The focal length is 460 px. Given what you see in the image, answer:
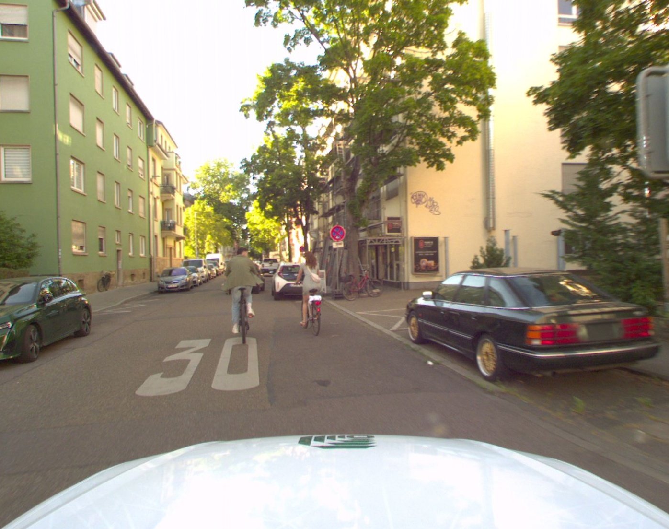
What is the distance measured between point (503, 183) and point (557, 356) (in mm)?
17468

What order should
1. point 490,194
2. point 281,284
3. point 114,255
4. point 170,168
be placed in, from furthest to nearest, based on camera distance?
point 170,168
point 114,255
point 490,194
point 281,284

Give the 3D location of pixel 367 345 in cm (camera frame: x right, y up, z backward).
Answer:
(59, -146, -851)

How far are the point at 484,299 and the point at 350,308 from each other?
29.9 feet

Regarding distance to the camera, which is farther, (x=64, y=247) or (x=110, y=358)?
(x=64, y=247)

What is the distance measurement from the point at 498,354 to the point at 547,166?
1845 cm

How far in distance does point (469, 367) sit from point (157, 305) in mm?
13583

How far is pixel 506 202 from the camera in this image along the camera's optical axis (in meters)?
21.2

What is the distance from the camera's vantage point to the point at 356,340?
29.4 ft

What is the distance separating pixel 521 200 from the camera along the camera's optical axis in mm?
20884

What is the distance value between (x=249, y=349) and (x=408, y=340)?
118 inches

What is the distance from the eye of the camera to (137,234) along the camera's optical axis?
33.9 m

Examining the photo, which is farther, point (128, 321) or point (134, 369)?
point (128, 321)

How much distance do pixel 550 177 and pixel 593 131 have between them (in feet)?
47.4

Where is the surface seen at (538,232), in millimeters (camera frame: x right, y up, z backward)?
(9367, 1467, -21443)

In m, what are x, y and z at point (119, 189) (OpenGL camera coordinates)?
(-13.70, 4.69, -29.42)

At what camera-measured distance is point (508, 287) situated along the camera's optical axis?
6004mm

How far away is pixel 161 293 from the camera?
24.5 metres

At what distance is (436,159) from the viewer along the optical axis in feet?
62.4

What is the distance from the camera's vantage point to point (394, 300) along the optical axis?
53.6 ft

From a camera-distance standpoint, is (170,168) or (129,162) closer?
(129,162)

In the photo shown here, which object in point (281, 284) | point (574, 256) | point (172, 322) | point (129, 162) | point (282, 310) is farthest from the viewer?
point (129, 162)

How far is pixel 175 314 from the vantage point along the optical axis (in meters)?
13.9
